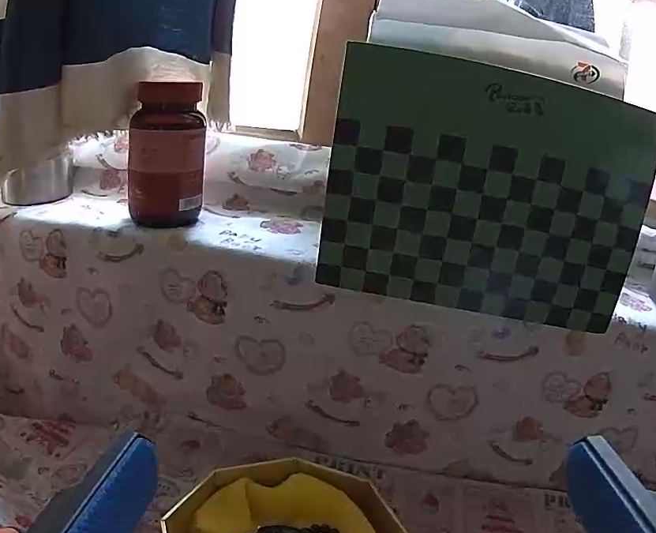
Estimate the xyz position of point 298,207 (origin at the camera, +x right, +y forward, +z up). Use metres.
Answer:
(-0.024, 0.394, 0.048)

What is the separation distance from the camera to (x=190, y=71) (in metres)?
0.32

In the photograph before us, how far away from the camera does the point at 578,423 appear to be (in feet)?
0.97

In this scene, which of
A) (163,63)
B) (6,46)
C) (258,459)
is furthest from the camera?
(258,459)

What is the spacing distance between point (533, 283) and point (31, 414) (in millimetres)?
440

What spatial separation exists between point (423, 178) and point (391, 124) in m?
0.03

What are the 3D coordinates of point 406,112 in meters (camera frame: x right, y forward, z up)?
(0.038, 0.229, 0.076)

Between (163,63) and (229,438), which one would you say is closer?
(163,63)

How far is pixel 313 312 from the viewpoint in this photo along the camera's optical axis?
30.3 centimetres

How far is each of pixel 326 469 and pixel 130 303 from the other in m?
0.18

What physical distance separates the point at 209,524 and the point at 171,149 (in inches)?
9.28

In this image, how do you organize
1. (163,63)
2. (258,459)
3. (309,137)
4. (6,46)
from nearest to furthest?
(6,46) < (163,63) < (258,459) < (309,137)

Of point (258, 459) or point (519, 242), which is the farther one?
point (258, 459)

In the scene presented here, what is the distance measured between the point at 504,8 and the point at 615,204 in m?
0.13

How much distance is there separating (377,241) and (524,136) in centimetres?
9.4

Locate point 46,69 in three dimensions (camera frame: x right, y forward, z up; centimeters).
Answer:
(-17.0, 23.9, 12.0)

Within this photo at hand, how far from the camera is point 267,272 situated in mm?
301

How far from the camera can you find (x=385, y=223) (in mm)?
252

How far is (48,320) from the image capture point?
0.34 meters

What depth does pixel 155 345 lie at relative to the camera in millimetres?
337

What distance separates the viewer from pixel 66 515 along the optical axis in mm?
71

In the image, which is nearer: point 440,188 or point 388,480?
point 440,188

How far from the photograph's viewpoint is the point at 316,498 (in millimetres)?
249
